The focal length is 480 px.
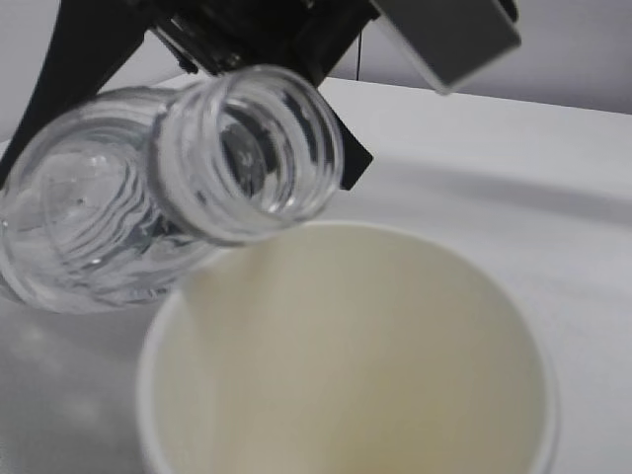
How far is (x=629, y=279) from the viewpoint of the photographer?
0.309 meters

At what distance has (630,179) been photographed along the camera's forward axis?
0.399m
